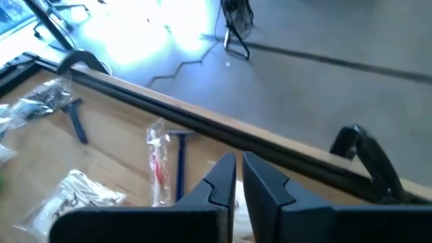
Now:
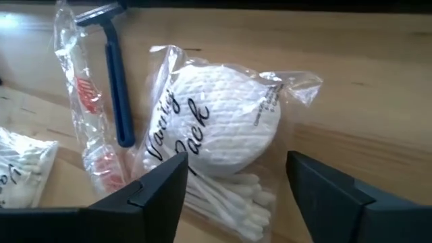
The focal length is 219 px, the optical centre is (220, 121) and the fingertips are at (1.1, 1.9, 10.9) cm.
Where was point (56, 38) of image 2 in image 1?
[149, 133]
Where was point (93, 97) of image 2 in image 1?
[164, 175]
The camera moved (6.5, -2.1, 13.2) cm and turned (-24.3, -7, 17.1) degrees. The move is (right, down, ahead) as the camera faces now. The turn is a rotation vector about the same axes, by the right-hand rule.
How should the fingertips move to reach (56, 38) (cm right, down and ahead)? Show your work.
In image 1: (149, 133)
Lens distortion: small
Corrected for the turn = (149, 133) rotated by (24.3, 7, -17.1) degrees = (167, 56)
Parallax in x = 167 - 56 = 111 px
Pixels from centre = 167 - 220 = -53 px
Depth = (focal length × move right - pixels from centre × move ahead) / parallax = (219 × 6.5 - (-53) × 13.2) / 111 = (1423.5 - (-699.6)) / 111 = 2123.1 / 111 = 19.1 cm
Right of the camera ≈ -14.5 cm
Down from the camera ≈ -7.4 cm
From the fingertips = (right, down, depth) - fingertips = (-14.5, -7.4, 19.1) - (1.1, 1.9, 10.9) = (-15.6, -9.3, 8.2) cm
Between the fingers? no
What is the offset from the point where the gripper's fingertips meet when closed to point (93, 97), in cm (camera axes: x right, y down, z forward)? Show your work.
In image 1: (164, 175)
Lens distortion: small
Corrected for the turn = (164, 175) rotated by (24.3, 7, -17.1) degrees = (197, 91)
Parallax in x = 197 - 93 = 104 px
Pixels from centre = 197 - 220 = -23 px
Depth = (focal length × move right - pixels from centre × move ahead) / parallax = (219 × 6.5 - (-23) × 13.2) / 104 = (1423.5 - (-303.6)) / 104 = 1727.1 / 104 = 16.6 cm
Right of the camera = (x - centre x) × depth / focal length = (93 - 220) × 16.6 / 219 = -9.6 cm
Down from the camera = (y - centre y) × depth / focal length = (97 - 121) × 16.6 / 219 = -1.8 cm
From the fingertips = (right, down, depth) - fingertips = (-9.6, -1.8, 16.6) - (1.1, 1.9, 10.9) = (-10.7, -3.7, 5.7) cm
Between the fingers? no
